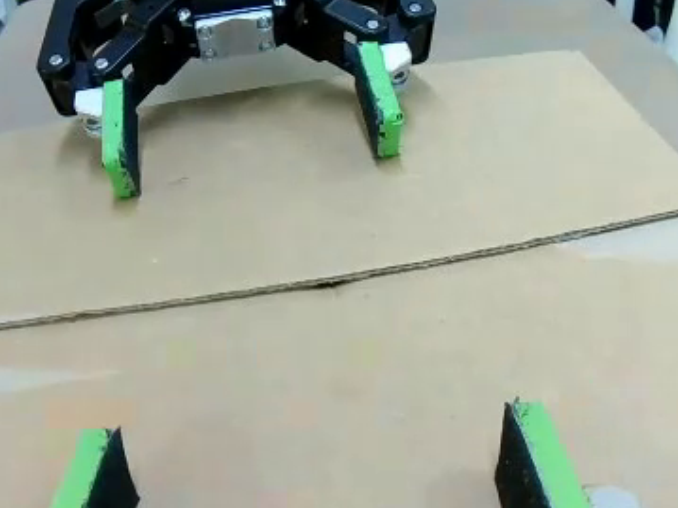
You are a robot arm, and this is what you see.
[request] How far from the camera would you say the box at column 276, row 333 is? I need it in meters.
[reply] around 0.175 m
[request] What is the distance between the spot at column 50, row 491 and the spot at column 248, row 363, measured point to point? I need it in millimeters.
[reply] around 57 mm
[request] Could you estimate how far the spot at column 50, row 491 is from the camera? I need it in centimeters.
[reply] around 14.0 cm
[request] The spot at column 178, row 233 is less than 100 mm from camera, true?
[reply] no
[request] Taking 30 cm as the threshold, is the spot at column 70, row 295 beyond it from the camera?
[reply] no
